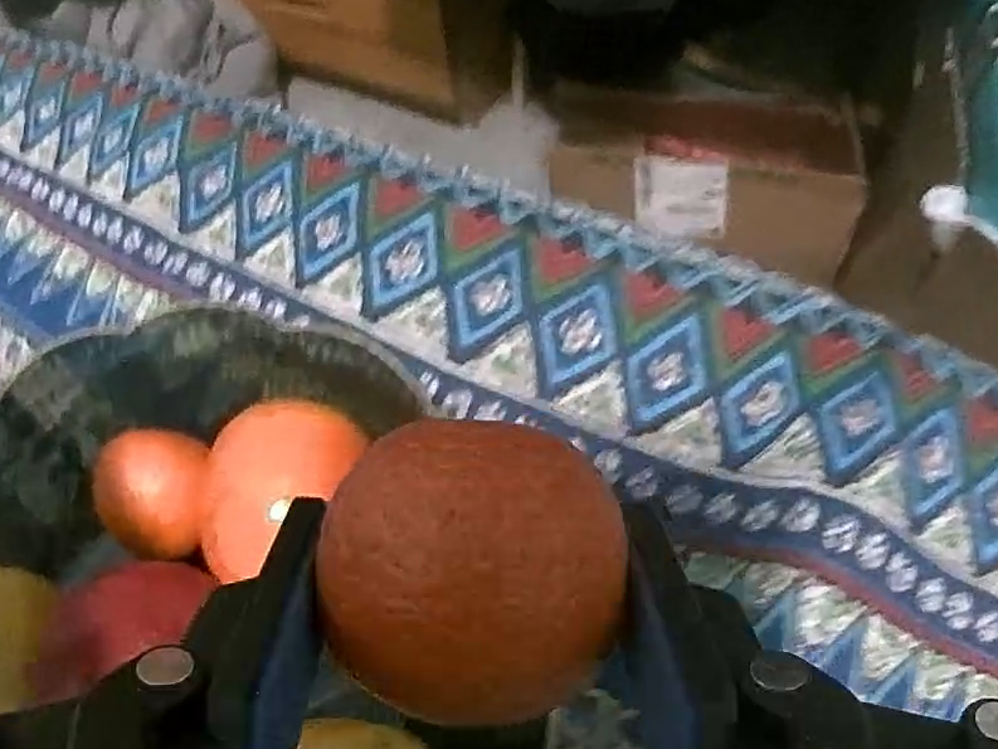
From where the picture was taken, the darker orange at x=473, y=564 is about 9.0 cm away.
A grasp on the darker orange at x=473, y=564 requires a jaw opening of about 4.0 cm.
